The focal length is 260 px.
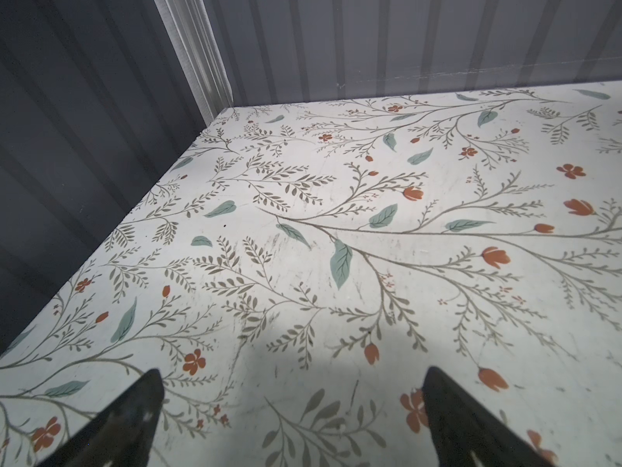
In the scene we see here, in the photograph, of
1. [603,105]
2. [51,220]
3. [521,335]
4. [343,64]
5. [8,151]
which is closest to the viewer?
[521,335]

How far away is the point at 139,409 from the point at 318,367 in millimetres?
93

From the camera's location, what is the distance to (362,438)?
4.95 inches

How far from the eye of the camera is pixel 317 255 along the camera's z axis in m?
0.199

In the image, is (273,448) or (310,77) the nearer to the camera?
(273,448)

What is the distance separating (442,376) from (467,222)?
141 millimetres

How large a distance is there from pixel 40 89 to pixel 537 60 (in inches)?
20.75

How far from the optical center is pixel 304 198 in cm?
24.3

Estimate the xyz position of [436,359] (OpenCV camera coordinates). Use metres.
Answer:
(0.066, 0.062, 0.144)

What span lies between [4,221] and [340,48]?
40.9cm

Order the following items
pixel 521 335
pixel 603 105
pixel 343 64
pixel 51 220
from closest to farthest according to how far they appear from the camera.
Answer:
1. pixel 521 335
2. pixel 51 220
3. pixel 603 105
4. pixel 343 64

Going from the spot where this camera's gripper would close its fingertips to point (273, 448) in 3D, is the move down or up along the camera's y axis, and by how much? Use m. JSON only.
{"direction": "down", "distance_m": 0.047}

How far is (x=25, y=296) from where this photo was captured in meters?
0.221

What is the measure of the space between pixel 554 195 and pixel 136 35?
44.6cm

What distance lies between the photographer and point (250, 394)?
14.3cm

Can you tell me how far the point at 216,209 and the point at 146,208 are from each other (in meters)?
0.086

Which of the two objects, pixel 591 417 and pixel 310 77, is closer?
pixel 591 417

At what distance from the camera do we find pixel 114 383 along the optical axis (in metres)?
0.155

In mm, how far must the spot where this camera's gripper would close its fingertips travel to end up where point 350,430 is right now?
58

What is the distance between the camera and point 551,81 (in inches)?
13.43

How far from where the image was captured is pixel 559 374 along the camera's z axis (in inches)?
5.26

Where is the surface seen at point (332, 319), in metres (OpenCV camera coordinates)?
(0.013, 0.050, 0.165)

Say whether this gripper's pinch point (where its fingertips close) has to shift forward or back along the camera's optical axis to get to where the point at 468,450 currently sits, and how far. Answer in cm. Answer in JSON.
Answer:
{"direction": "back", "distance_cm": 1.8}

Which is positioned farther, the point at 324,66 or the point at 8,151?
the point at 324,66

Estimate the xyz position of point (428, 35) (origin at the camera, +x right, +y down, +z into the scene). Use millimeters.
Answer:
(143, -227, 334)

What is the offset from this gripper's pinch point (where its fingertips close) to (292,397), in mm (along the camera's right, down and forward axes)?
(-3, 31, 46)

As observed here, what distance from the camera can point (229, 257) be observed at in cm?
21.0
